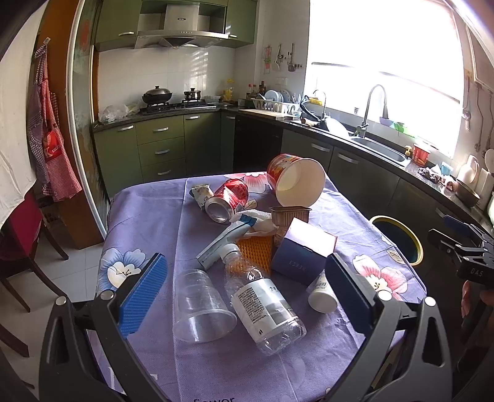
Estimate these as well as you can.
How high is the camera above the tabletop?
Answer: ~26.3 cm
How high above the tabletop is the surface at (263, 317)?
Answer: ~5.5 cm
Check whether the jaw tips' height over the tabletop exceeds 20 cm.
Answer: no
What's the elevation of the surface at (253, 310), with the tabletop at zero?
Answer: ~5.2 cm
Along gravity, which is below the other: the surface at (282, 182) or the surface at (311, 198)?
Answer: the surface at (311, 198)
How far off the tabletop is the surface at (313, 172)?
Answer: ~8.9 cm
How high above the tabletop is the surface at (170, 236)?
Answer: ~0.0 cm
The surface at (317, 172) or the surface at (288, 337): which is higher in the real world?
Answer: the surface at (317, 172)
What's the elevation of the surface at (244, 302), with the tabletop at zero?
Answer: ~4.8 cm
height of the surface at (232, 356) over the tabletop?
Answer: ~0.0 cm
